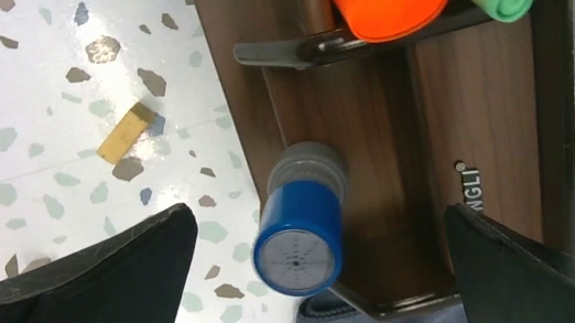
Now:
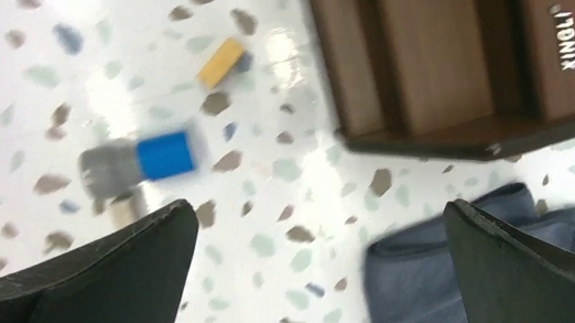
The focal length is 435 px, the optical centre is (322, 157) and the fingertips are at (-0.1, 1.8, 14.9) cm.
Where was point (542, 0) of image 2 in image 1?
[446, 155]
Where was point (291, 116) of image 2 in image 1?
[212, 179]
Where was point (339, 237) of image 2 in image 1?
[270, 293]
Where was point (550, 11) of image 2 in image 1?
[456, 167]
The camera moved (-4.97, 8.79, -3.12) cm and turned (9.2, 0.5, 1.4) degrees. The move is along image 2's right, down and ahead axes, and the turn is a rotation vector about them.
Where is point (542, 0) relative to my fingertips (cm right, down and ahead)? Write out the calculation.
Match in image 1: (446, 155)
Lens distortion: small
With the camera's turn undone = (446, 155) rotated by (-9.2, -0.5, -1.4) degrees = (444, 222)
Disparity in y = 222 − 0 = 222 px
Pixels from centre = 222 − 157 = 65 px
Depth = (focal length × move down − pixels from centre × move ahead) / disparity = (435 × 8.79 − 65 × (-3.12)) / 222 = (3823.65 − (-202.8)) / 222 = 4026.45 / 222 = 18.1 cm
Right of the camera ≈ 9.3 cm
Down from the camera ≈ -6.6 cm
Offset = (right, down, depth) − fingertips = (9.3, -6.6, 18.1) − (-0.1, 1.8, 14.9) = (9.4, -8.4, 3.2) cm
Between the fingers? no
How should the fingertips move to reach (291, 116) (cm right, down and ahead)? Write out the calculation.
Match in image 1: (212, 179)
Lens distortion: small
With the camera's turn undone = (212, 179) rotated by (-9.2, -0.5, -1.4) degrees = (207, 253)
Disparity in y = 253 − 116 = 137 px
Pixels from centre = 253 − 157 = 96 px
Depth = (focal length × move down − pixels from centre × move ahead) / disparity = (435 × 8.79 − 96 × (-3.12)) / 137 = (3823.65 − (-299.52)) / 137 = 4123.17 / 137 = 30.1 cm
Right of the camera = (x − centre x) × depth / focal length = (291 − 322) × 30.1 / 435 = -2.1 cm
Down from the camera = (y − centre y) × depth / focal length = (116 − 157) × 30.1 / 435 = -2.8 cm
Offset = (right, down, depth) − fingertips = (-2.1, -2.8, 30.1) − (-0.1, 1.8, 14.9) = (-2.0, -4.6, 15.2) cm
Between the fingers? no
